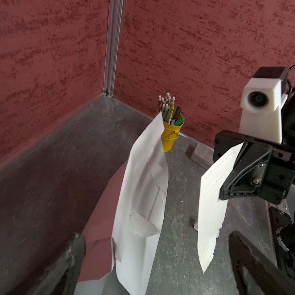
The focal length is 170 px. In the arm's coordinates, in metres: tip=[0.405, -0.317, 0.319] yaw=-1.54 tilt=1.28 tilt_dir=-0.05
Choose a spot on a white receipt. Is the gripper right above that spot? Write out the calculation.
White receipt: at (211, 204)
Where the gripper would land: (125, 281)
Error right in the picture ≈ 0.070 m
Error up in the picture ≈ 0.049 m
Picture right, in the arm's axes = (cos(yaw), sin(yaw)) = (cos(-1.54), sin(-1.54)) = (0.031, -1.000)
Picture up, in the arm's axes = (-sin(yaw), cos(yaw)) = (1.000, 0.031)
Move = error right * picture right + error up * picture up = 0.070 * (0.031, -1.000) + 0.049 * (1.000, 0.031) = (0.051, -0.068) m
Goal = tip + move = (0.405, -0.317) + (0.051, -0.068) = (0.456, -0.385) m
Distance to move = sqrt(0.051^2 + (-0.068)^2) = 0.085 m
Lined up (within 0.02 m)? 0.085 >= 0.02, so no
